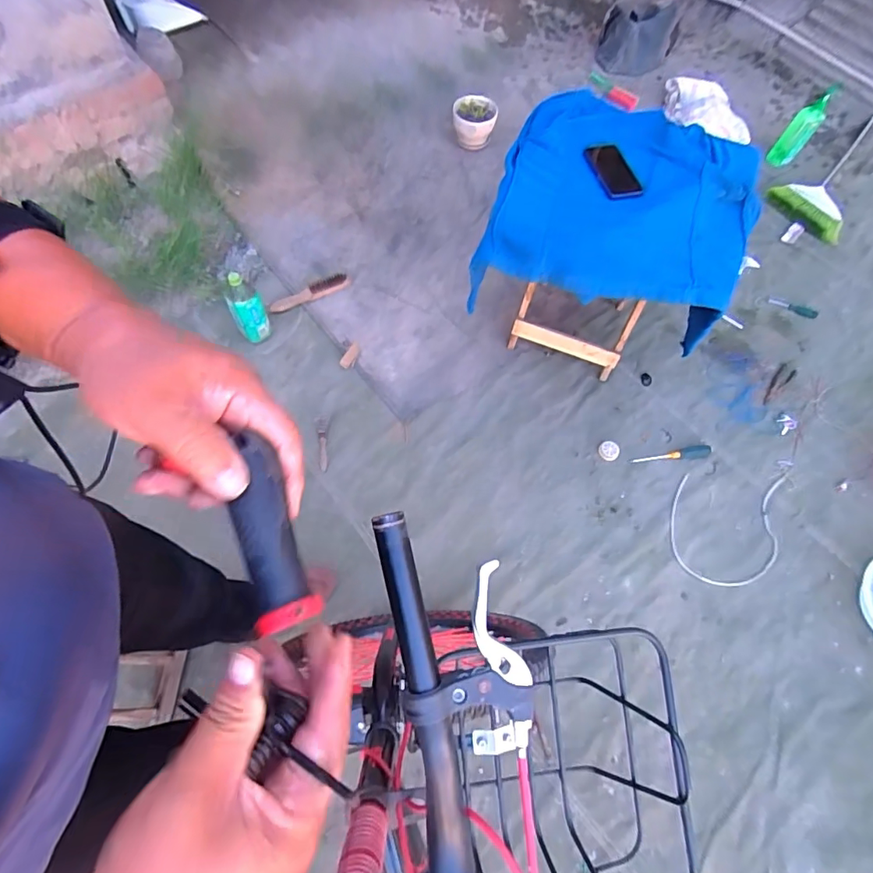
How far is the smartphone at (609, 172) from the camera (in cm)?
102.7
